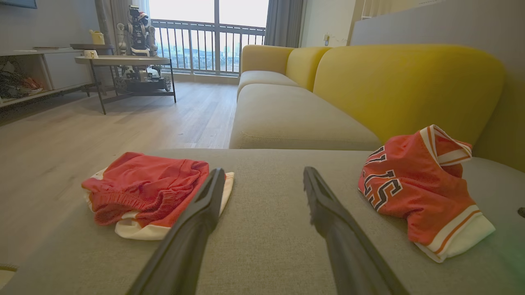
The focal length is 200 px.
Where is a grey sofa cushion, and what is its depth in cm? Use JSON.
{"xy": [287, 119], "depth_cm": 79.8}
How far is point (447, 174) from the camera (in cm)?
28.5
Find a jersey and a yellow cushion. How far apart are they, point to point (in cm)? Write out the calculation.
Jersey: pixel (412, 184), depth ≈ 28.5 cm
Yellow cushion: pixel (407, 87), depth ≈ 70.1 cm
Difference across the image ≈ 41.4 cm
Depth difference = 70.1 − 28.5 = 41.6 cm
Straight-line distance = √(difference across the image² + depth difference²) = √(41.4² + 41.6²) = 58.7 cm
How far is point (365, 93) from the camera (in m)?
0.947
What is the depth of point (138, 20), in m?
2.285
